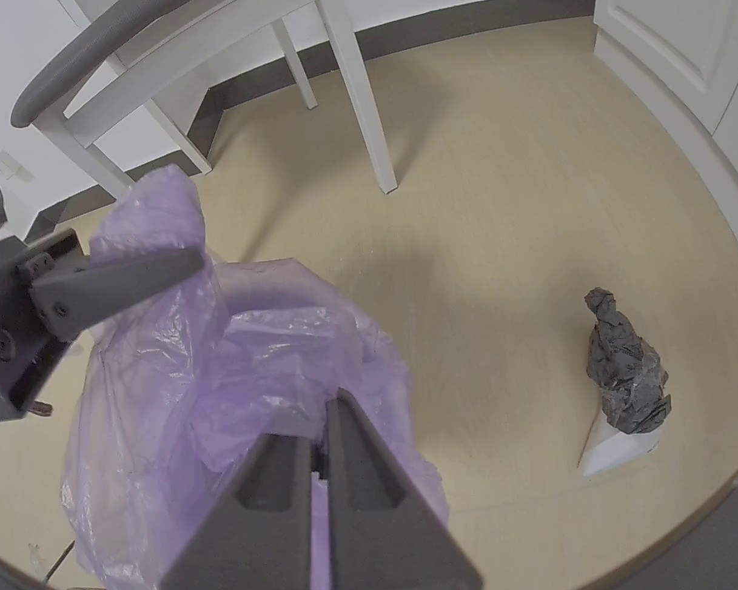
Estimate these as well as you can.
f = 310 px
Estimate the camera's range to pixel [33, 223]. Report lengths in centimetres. 73.4 cm.
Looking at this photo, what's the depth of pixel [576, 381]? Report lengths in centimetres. 37.7 cm.
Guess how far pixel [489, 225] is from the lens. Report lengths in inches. 18.8 in.
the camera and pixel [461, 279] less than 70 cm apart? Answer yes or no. Yes.
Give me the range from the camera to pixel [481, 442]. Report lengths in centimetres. 38.0 cm.
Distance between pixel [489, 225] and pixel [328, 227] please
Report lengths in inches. 10.6 in.
